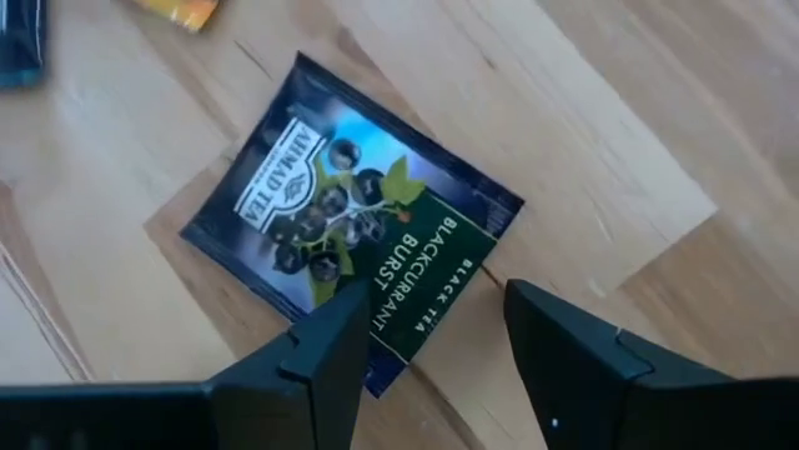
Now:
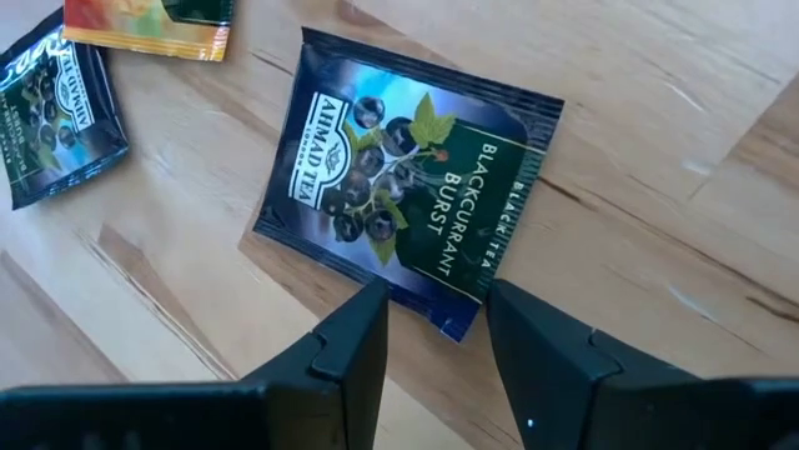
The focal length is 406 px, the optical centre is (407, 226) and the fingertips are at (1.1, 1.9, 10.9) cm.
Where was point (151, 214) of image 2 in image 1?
[43, 153]
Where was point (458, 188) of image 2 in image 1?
[413, 251]
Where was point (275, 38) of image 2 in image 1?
[263, 35]
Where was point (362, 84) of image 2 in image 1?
[344, 125]
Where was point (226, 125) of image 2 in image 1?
[175, 95]
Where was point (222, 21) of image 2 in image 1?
out of view
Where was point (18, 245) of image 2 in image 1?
out of view
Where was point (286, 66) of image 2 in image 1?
[267, 69]
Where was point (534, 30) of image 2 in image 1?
[506, 130]
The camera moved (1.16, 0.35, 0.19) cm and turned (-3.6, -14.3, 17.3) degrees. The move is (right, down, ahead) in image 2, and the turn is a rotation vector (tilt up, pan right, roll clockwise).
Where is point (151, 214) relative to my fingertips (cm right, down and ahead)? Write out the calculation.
Same point in image 1: (43, 153)
Lens distortion: small
Corrected for the turn = (43, 153) rotated by (3.6, 14.3, -17.3) degrees = (185, 222)
Disparity in x = 185 - 151 = 34 px
Pixels from centre = 185 - 407 = -222 px
Depth = (focal length * move right - pixels from centre * move ahead) / disparity = (406 * 1.16 - (-222) * 0.19) / 34 = (470.96 - (-42.18)) / 34 = 513.14 / 34 = 15.1 cm
Right of the camera = (x - centre x) * depth / focal length = (151 - 407) * 15.1 / 406 = -9.5 cm
Down from the camera = (y - centre y) * depth / focal length = (214 - 226) * 15.1 / 406 = -0.4 cm
Offset = (right, down, depth) - fingertips = (-9.5, -0.4, 15.1) - (1.1, 1.9, 10.9) = (-10.6, -2.3, 4.2) cm
If I closed now, would that point be between the fingertips? no
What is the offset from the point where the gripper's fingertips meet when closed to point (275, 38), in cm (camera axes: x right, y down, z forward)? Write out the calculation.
Same point in image 1: (263, 35)
Lens distortion: small
Corrected for the turn = (263, 35) rotated by (3.6, 14.3, -17.3) degrees = (315, 53)
Disparity in x = 315 - 275 = 40 px
Pixels from centre = 315 - 407 = -92 px
Depth = (focal length * move right - pixels from centre * move ahead) / disparity = (406 * 1.16 - (-92) * 0.19) / 40 = (470.96 - (-17.48)) / 40 = 488.44 / 40 = 12.2 cm
Right of the camera = (x - centre x) * depth / focal length = (275 - 407) * 12.2 / 406 = -4.0 cm
Down from the camera = (y - centre y) * depth / focal length = (38 - 226) * 12.2 / 406 = -5.6 cm
Offset = (right, down, depth) - fingertips = (-4.0, -5.6, 12.2) - (1.1, 1.9, 10.9) = (-5.1, -7.5, 1.3) cm
If I closed now, would that point be between the fingertips? no
